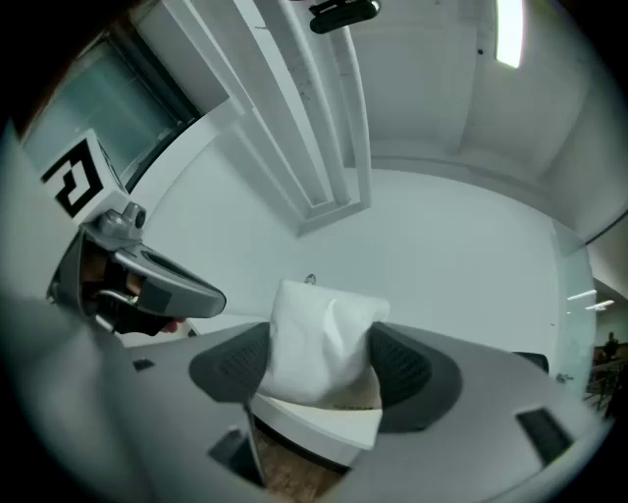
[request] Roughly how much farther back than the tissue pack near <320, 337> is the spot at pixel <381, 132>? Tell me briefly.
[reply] Around 1.546 metres, I think.
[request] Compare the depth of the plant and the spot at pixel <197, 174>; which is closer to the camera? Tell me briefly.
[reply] I can't see the plant here.
